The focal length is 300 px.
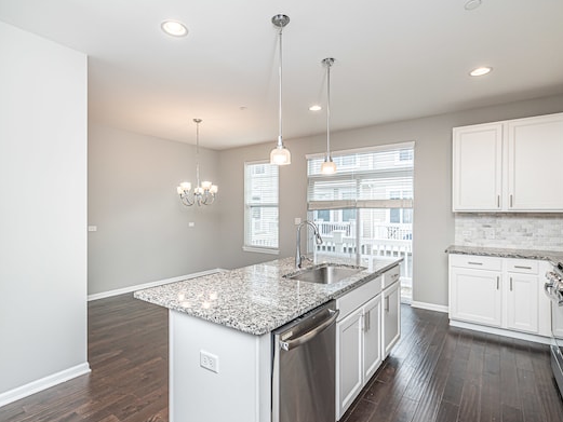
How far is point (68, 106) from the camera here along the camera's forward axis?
2507 mm

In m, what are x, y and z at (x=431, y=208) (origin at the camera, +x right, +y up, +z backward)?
(2.12, 0.03, -4.27)

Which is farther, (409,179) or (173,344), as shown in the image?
(409,179)

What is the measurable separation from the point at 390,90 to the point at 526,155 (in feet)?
5.61

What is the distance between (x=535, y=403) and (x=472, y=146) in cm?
271

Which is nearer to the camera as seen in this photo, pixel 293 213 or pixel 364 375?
pixel 364 375

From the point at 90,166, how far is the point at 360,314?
443 cm

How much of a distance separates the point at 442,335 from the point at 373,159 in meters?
2.63

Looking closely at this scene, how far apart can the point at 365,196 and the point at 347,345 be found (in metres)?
3.17

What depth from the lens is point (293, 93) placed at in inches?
135

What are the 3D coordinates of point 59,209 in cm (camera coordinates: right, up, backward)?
(-179, 1, -245)

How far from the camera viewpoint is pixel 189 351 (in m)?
1.58

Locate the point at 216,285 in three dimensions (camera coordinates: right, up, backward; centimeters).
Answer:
(-42, -48, -197)

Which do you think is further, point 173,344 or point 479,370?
point 479,370

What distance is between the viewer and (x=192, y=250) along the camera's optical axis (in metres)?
6.15

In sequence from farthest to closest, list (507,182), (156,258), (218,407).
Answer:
1. (156,258)
2. (507,182)
3. (218,407)

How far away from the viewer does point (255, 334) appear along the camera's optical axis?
50.4 inches

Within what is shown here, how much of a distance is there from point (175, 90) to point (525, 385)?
4281 millimetres

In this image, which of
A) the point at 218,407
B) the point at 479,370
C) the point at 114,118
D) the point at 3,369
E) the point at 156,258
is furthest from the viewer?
the point at 156,258

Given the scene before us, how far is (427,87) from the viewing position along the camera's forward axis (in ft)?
10.8

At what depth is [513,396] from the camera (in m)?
2.30

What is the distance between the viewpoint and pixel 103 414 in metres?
2.08

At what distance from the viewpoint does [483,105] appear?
379 cm
